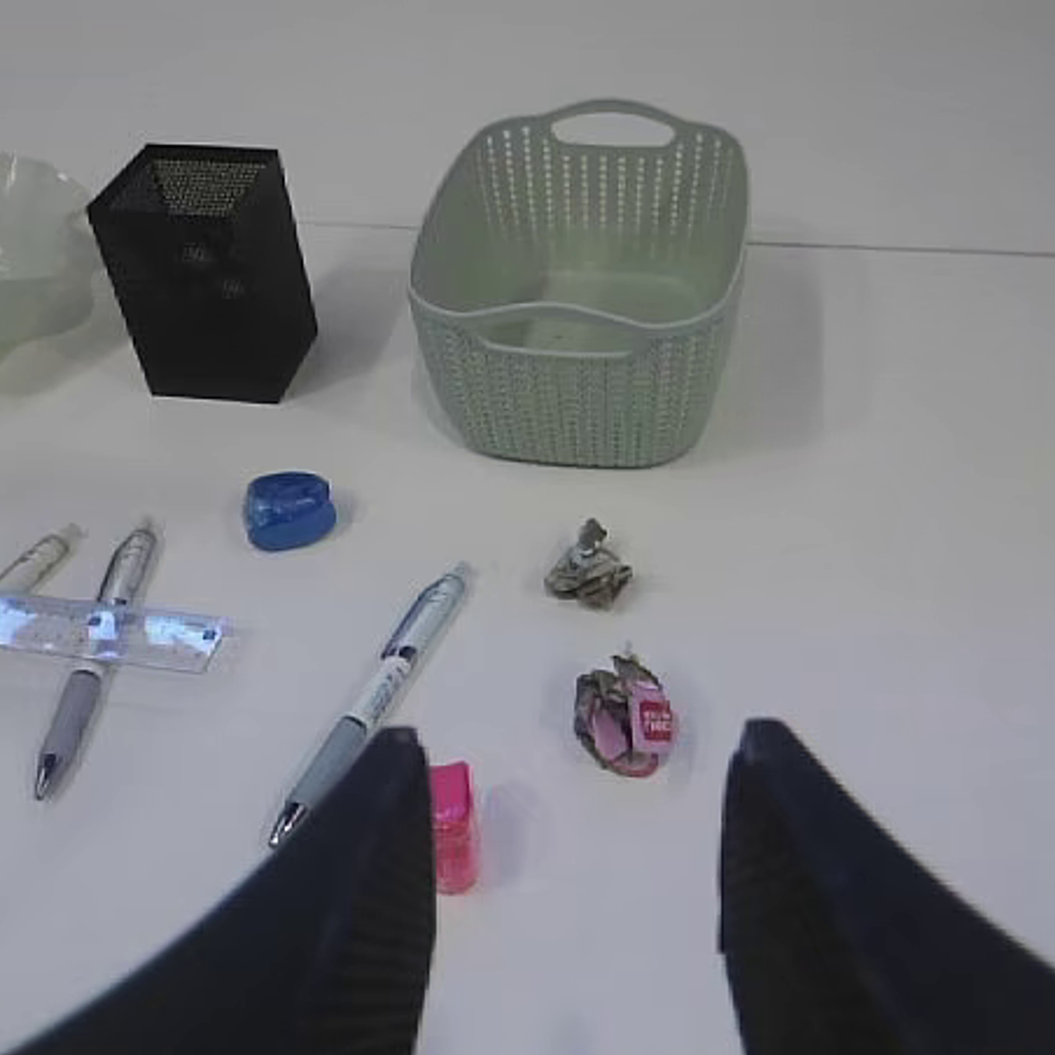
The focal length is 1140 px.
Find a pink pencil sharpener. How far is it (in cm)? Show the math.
Location: (453, 822)
Endpoints: (450, 764), (459, 893)
Size in the image = √((459 − 450)² + (893 − 764)²) = 129 px
Physical size ≈ 4.4 cm
Depth = focal length × physical size / size in the image = 1140 × 4.4 / 129 = 38.9 cm
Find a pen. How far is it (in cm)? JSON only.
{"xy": [428, 617], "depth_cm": 48.0}
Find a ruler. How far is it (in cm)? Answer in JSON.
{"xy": [33, 624], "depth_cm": 48.5}
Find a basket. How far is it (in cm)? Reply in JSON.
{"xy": [580, 267], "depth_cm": 68.9}
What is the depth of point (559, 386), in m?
0.515
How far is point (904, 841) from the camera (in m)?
0.406
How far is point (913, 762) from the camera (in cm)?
42.9
